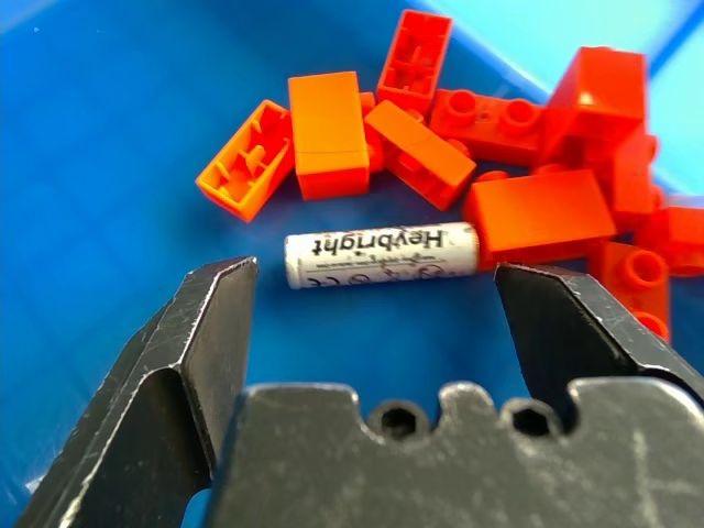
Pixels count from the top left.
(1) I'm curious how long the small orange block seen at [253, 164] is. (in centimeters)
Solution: 3.3 cm.
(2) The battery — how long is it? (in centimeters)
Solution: 5.0 cm.
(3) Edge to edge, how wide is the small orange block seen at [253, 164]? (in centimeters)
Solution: 1.9 cm.
